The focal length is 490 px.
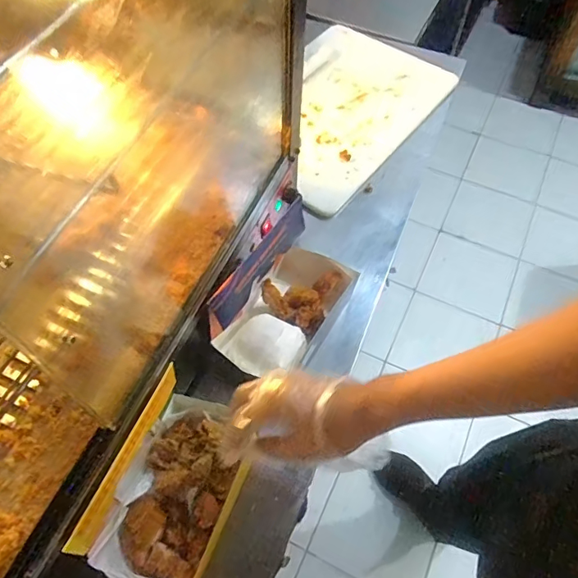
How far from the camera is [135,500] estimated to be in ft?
1.72

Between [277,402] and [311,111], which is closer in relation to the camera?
[277,402]

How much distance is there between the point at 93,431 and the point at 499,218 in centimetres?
170.2

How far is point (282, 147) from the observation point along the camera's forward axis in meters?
0.65

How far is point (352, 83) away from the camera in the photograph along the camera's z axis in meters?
0.92

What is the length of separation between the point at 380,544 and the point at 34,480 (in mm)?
1064

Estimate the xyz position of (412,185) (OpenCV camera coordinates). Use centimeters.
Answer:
(21.5, -18.0, 85.4)

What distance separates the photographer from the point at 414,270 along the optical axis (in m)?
1.81

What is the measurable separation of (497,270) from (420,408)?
4.903 ft

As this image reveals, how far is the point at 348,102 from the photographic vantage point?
0.90 meters

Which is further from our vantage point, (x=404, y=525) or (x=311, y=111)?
(x=404, y=525)

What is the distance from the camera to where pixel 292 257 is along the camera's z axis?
0.68m

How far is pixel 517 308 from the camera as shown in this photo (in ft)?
5.81

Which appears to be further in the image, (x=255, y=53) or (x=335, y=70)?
(x=335, y=70)

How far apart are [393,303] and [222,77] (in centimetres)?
119.0

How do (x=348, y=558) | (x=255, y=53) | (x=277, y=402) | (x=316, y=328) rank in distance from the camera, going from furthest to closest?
(x=348, y=558) → (x=316, y=328) → (x=255, y=53) → (x=277, y=402)

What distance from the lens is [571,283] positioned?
1.72 m

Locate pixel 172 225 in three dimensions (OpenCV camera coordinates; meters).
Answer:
(-0.142, -0.077, 0.593)

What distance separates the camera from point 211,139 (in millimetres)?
668

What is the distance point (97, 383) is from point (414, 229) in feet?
4.96

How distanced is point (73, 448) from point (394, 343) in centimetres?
138.6

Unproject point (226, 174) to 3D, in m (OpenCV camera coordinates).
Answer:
(-0.088, -0.163, 0.691)

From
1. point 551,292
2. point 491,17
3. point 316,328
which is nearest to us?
point 316,328
